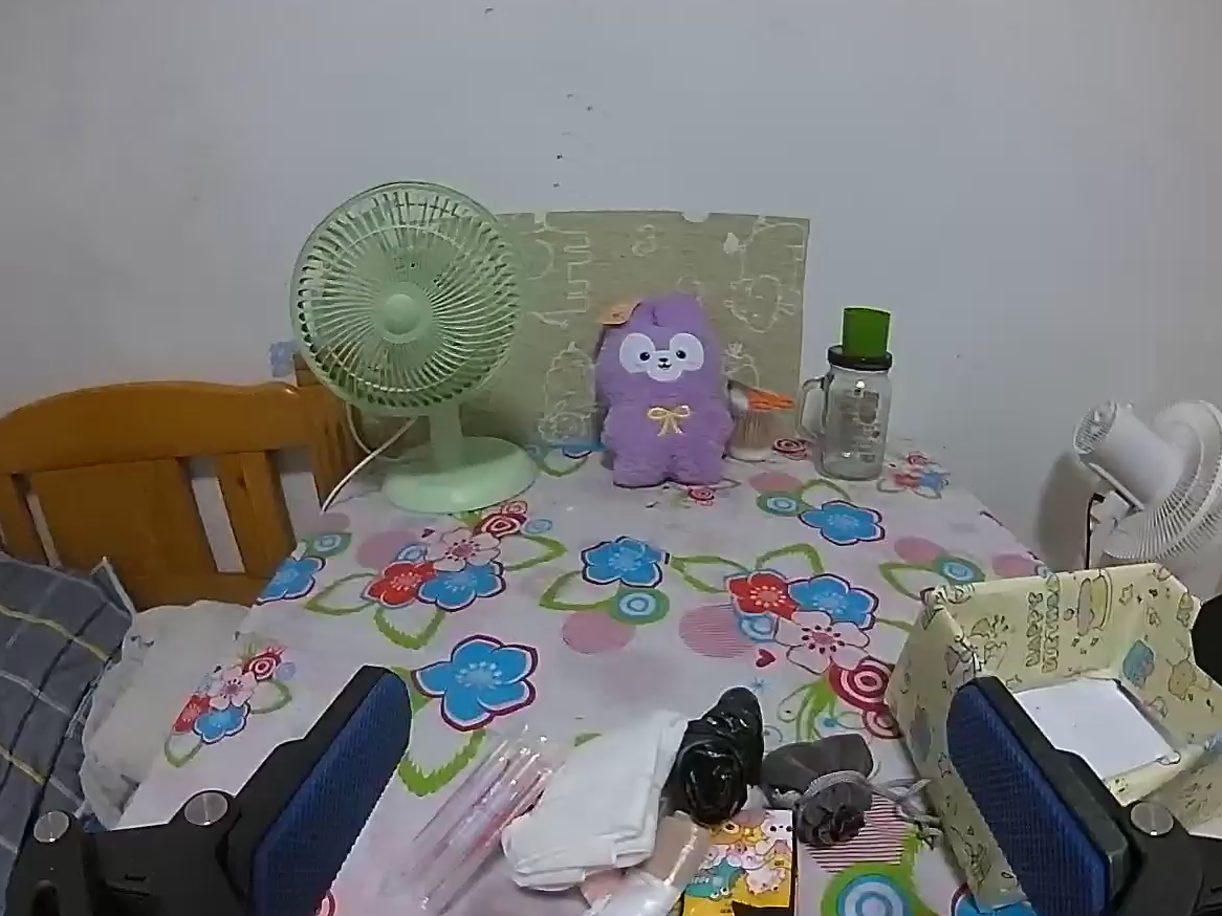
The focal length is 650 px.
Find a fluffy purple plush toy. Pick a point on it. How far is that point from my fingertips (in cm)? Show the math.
Where the fingertips would meet: pixel (675, 655), depth ≈ 13.1 cm
Fluffy purple plush toy: pixel (660, 382), depth ≈ 67.6 cm
Ahead = object depth - fingertip depth = 67.6 - 13.1 = 54.5 cm
Right of the fingertips ≈ -1.7 cm
Down from the fingertips ≈ -14.6 cm
Straight-line distance = sqrt(ahead^2 + right^2 + down^2) = sqrt(54.5^2 + (-1.7)^2 + (-14.6)^2) = 56.4 cm
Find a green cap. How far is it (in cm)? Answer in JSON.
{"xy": [865, 339], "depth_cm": 65.8}
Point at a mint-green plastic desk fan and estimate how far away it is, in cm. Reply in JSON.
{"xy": [405, 282], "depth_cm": 48.9}
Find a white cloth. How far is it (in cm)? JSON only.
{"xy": [596, 811], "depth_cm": 23.5}
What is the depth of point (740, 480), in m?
0.706
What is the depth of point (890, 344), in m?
0.803
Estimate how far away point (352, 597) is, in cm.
48.1
